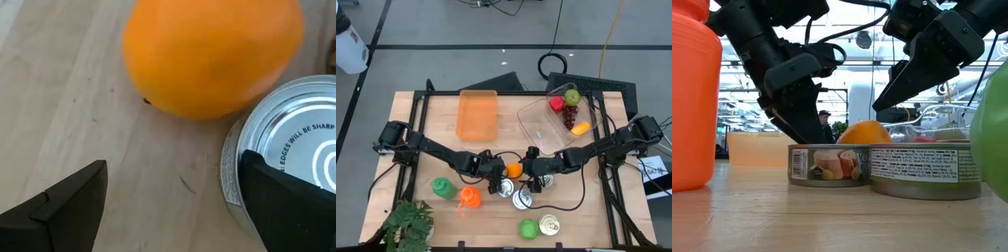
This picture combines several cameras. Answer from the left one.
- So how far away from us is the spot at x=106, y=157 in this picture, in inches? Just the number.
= 4.9
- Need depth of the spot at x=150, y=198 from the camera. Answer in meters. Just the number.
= 0.125
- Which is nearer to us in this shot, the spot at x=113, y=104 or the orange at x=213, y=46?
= orange at x=213, y=46
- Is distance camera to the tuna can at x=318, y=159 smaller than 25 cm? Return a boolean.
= True
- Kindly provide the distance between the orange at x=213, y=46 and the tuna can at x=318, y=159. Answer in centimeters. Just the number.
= 6.9
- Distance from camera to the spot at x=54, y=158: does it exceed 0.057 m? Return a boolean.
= True
